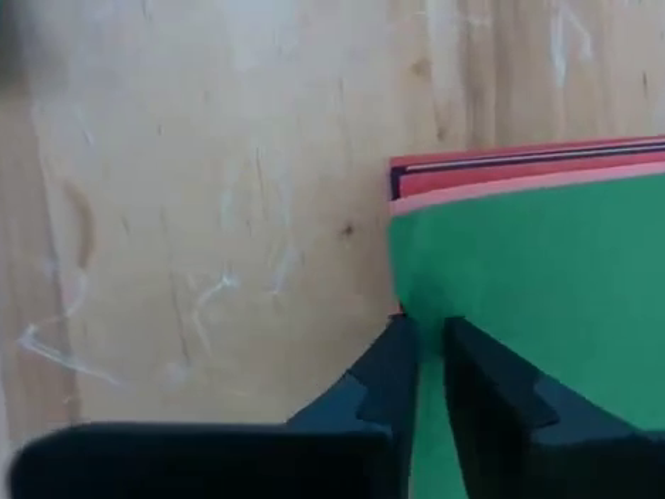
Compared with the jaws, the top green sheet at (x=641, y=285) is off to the right.
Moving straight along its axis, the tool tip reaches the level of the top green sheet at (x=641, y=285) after 0.5 cm.
